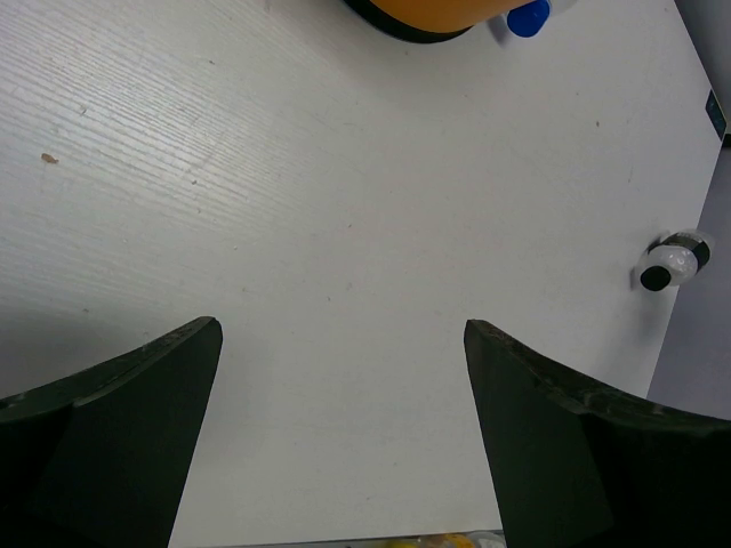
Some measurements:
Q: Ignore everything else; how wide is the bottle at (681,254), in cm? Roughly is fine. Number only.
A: 7
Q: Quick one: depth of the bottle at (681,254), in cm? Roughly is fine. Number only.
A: 60
